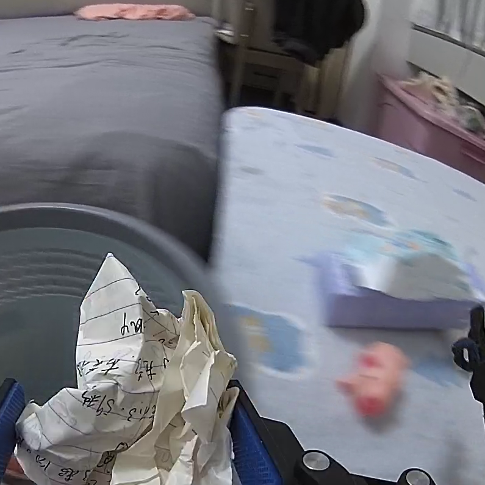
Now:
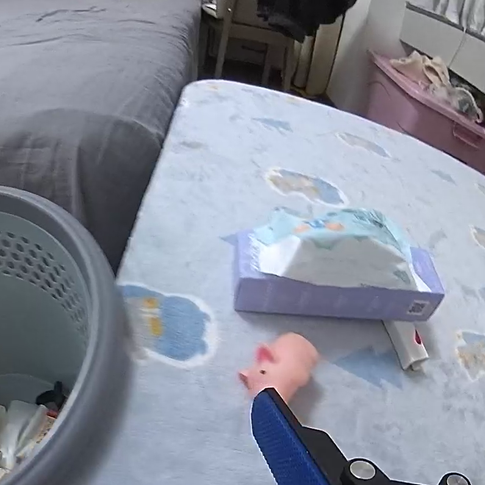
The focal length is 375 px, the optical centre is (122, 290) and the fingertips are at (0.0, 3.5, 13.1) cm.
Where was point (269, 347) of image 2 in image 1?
[375, 356]
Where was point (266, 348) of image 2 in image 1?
[372, 357]
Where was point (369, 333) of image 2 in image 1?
[429, 340]
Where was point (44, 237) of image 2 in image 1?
[133, 256]
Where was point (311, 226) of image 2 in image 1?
[393, 245]
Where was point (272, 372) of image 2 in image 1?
[380, 378]
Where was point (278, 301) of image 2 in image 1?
[361, 315]
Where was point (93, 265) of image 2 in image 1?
[198, 283]
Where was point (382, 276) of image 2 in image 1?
[448, 288]
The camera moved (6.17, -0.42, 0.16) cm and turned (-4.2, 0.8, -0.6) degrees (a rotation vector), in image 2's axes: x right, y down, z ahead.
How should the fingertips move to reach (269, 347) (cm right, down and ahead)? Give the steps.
Same point in image 1: (375, 356)
Lens distortion: too large to triangulate
Depth by eye ≈ 18.5 cm
Right of the camera ≈ 7.7 cm
Down from the camera ≈ 3.0 cm
Offset = (right, down, depth) - fingertips = (7.7, 3.0, 18.5) - (0.0, 3.5, 13.1) = (7.7, -0.5, 5.4) cm
Would closing now pinch that exact spot? no
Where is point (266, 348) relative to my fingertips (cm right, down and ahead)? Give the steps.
Same point in image 1: (372, 357)
Lens distortion: too large to triangulate
Depth by eye ≈ 17.8 cm
Right of the camera ≈ 7.2 cm
Down from the camera ≈ 2.9 cm
Offset = (right, down, depth) - fingertips = (7.2, 2.9, 17.8) - (0.0, 3.5, 13.1) = (7.2, -0.6, 4.7) cm
Would closing now pinch that exact spot? no
